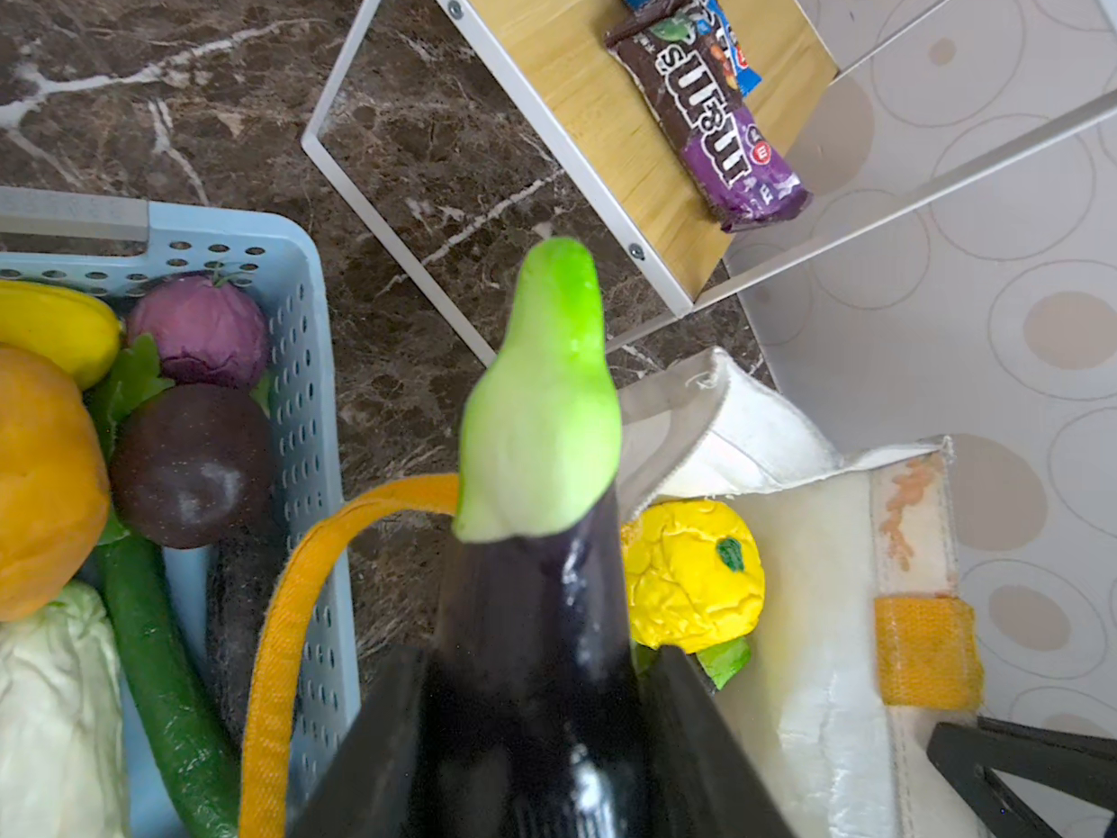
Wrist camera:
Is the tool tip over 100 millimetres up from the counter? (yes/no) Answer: yes
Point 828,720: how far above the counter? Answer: 163 millimetres
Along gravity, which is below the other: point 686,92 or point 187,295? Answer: point 187,295
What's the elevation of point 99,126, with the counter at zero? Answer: 0 millimetres
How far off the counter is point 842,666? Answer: 172 millimetres
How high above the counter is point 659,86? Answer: 178 millimetres
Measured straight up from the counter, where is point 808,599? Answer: 163 millimetres
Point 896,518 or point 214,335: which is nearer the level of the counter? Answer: point 214,335
